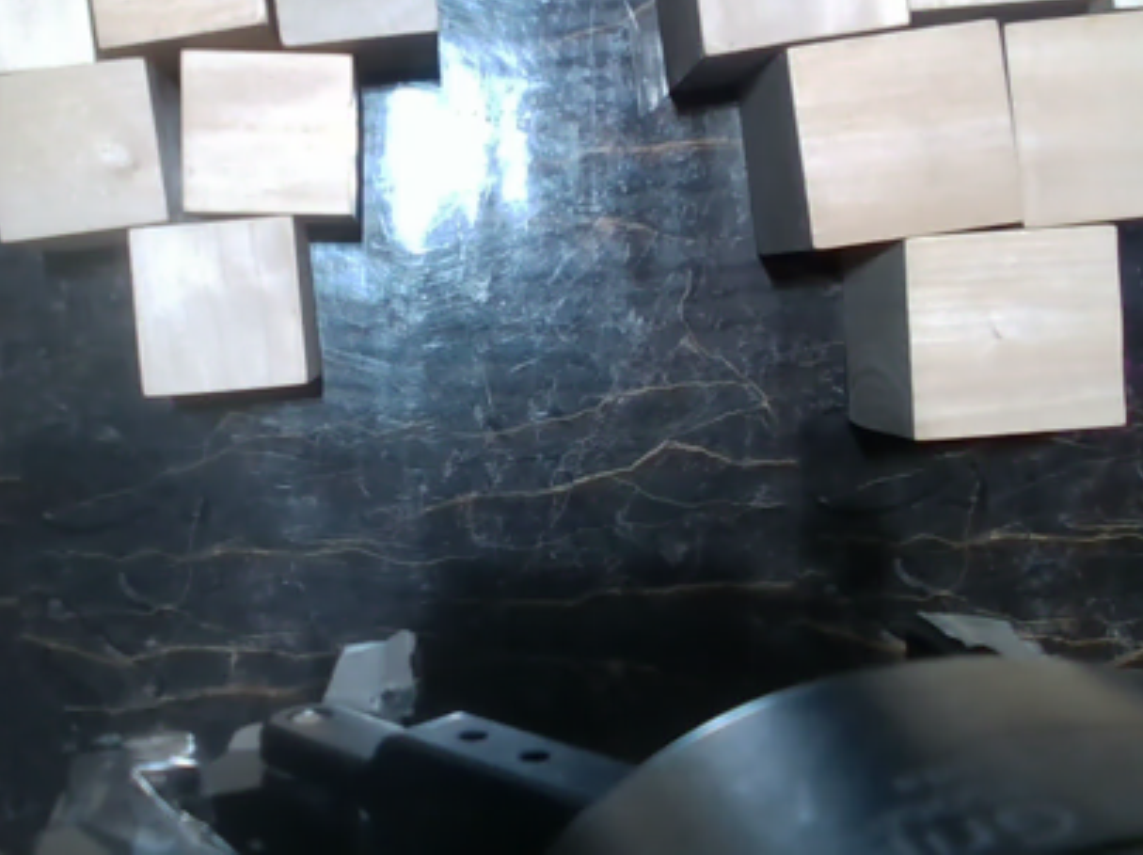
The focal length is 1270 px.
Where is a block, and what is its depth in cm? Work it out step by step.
Position in the image: (983, 314)
Endpoints: (977, 236), (991, 436)
Size in pixels = √((991 − 977)² + (436 − 236)²) = 200 px
Actual size ≈ 5.7 cm
Depth = focal length × actual size / size in pixels = 1270 × 5.7 / 200 = 36.2 cm
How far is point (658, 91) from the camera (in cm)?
42.3
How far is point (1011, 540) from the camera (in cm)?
42.6
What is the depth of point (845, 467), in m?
0.426
